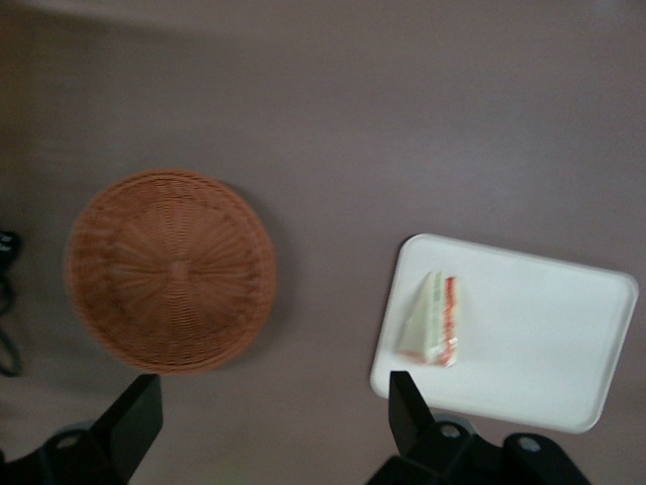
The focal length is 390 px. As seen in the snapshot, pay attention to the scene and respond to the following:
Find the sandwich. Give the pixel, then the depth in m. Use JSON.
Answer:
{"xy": [432, 322], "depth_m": 0.612}

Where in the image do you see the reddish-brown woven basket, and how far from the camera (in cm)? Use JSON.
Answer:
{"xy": [173, 268], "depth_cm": 59.2}

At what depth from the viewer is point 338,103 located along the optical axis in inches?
22.66

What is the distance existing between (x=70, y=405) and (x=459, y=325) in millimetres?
639

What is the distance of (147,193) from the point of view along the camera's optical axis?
1.833 ft

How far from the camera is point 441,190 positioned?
0.59 m

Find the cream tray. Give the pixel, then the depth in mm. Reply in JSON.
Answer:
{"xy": [545, 344], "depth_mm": 618}

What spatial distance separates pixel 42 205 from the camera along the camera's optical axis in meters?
0.59

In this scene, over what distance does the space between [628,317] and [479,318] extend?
23.5 cm

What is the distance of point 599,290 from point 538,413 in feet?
0.72

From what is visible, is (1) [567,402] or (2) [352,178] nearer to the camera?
(2) [352,178]

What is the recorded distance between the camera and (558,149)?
1.916 ft

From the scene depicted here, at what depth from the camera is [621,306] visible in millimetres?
611

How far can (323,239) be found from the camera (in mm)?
600

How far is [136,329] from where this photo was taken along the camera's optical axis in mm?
592

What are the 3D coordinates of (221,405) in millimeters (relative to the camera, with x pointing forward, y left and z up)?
(630, 168, -255)

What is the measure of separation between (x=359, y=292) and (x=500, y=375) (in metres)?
0.26

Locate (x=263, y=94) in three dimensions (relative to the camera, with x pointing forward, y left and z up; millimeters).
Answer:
(574, 91, 225)

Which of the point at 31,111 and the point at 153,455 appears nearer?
the point at 31,111

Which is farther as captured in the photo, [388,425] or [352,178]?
[388,425]
